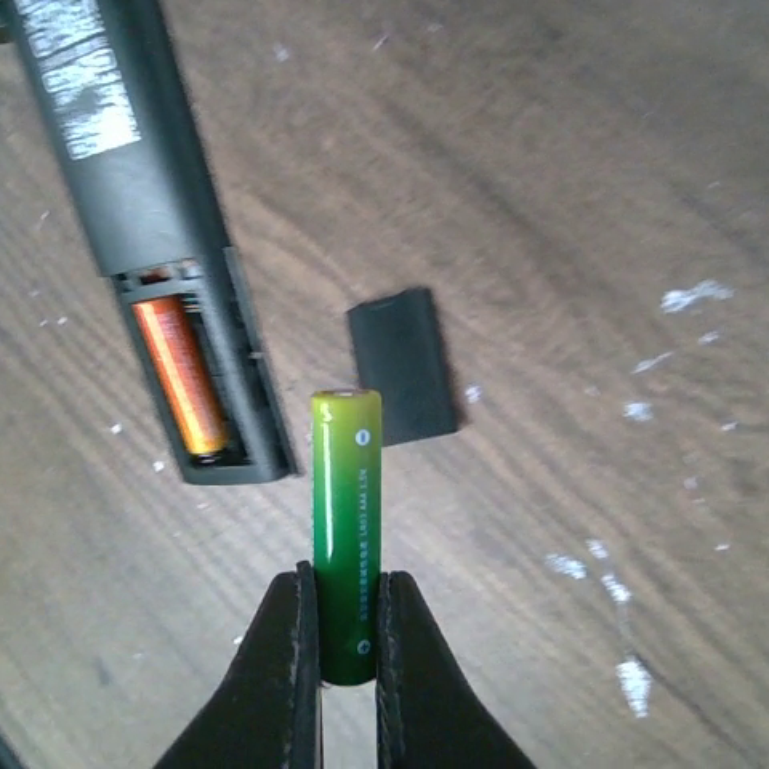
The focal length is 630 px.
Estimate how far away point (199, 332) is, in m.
0.16
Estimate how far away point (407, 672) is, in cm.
6.5
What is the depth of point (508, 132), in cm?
25.3
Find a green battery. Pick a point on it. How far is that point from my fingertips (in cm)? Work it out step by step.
Where the fingertips would meet: at (372, 610), depth ≈ 9.5 cm
Green battery: at (345, 415), depth ≈ 8.6 cm
Forward = object depth − fingertip depth = 8.6 − 9.5 = -0.9 cm
Right of the fingertips ≈ -0.4 cm
Down from the fingertips ≈ -3.0 cm
Total distance = √(forward² + right² + down²) = √((-0.9)² + (-0.4)² + (-3.0)²) = 3.2 cm
